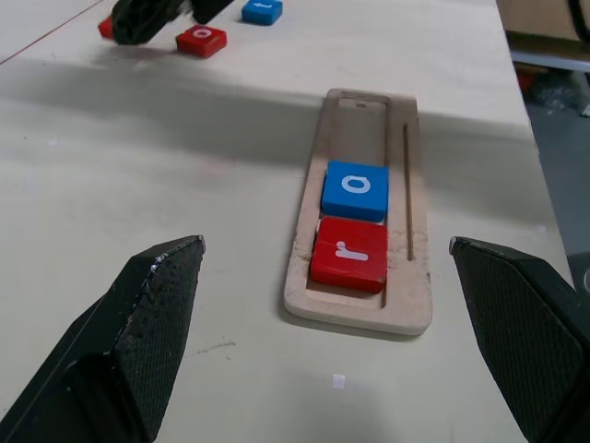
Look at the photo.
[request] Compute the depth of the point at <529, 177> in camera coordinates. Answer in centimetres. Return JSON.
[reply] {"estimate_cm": 21.4}
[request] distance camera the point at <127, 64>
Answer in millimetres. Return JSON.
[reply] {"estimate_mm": 297}
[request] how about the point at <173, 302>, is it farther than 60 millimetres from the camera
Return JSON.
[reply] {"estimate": true}
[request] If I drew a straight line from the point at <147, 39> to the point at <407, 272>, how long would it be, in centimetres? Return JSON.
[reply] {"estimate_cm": 26.1}
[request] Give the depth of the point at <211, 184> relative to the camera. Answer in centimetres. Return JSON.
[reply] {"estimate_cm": 20.6}
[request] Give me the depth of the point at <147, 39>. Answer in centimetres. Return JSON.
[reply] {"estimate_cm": 28.0}
